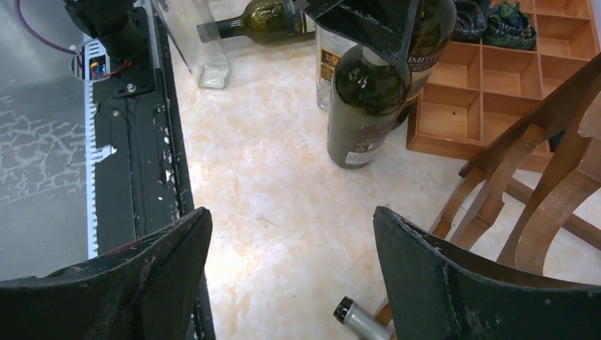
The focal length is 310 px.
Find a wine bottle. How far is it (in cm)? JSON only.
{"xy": [370, 83], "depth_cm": 26.6}
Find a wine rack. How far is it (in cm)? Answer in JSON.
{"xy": [491, 81], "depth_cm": 49.4}
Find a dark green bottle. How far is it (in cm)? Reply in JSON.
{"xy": [272, 20], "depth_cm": 49.2}
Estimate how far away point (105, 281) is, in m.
0.07
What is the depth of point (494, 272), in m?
0.07
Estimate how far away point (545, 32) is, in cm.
51.1
